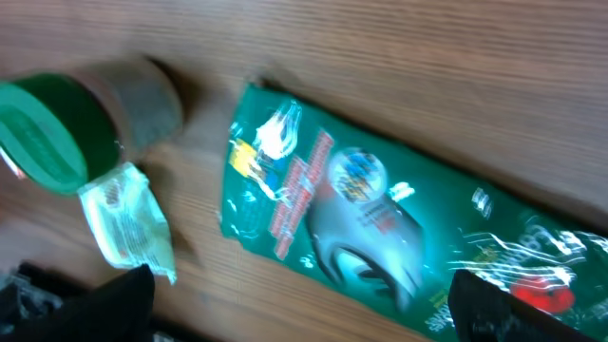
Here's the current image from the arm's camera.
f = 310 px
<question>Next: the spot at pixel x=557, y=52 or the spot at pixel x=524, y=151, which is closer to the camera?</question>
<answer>spot at pixel x=557, y=52</answer>
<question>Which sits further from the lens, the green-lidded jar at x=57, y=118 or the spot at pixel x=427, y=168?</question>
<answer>spot at pixel x=427, y=168</answer>
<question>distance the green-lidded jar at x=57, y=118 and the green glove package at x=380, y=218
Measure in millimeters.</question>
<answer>176</answer>
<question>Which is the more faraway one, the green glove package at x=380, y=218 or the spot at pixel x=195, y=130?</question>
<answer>spot at pixel x=195, y=130</answer>
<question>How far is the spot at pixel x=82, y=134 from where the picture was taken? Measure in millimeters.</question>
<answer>149</answer>
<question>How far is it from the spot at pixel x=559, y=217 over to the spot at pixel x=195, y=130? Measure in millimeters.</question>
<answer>237</answer>
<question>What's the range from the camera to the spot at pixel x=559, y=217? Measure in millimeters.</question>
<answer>170</answer>
